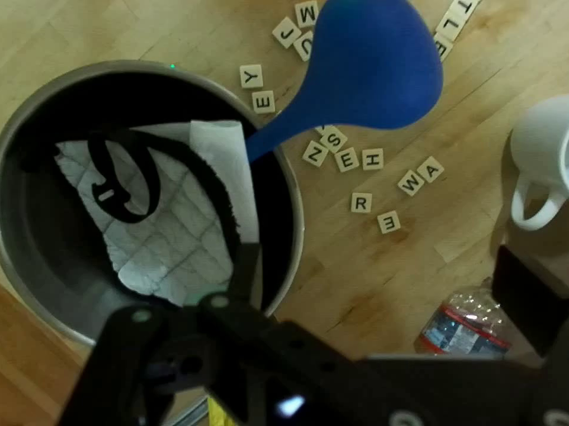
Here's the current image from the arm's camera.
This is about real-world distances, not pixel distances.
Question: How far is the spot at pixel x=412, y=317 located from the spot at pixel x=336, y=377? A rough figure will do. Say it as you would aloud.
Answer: Thirty-eight centimetres

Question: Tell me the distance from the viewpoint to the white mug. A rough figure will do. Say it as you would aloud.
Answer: Thirty-three centimetres

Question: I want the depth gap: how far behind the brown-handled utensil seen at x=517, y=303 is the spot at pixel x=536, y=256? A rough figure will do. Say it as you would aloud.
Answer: No brown-handled utensil in this image

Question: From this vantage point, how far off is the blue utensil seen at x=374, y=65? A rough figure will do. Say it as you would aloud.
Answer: Twenty-three centimetres

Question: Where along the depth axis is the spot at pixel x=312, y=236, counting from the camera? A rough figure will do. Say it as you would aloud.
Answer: Forty-two centimetres

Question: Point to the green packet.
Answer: Not in frame

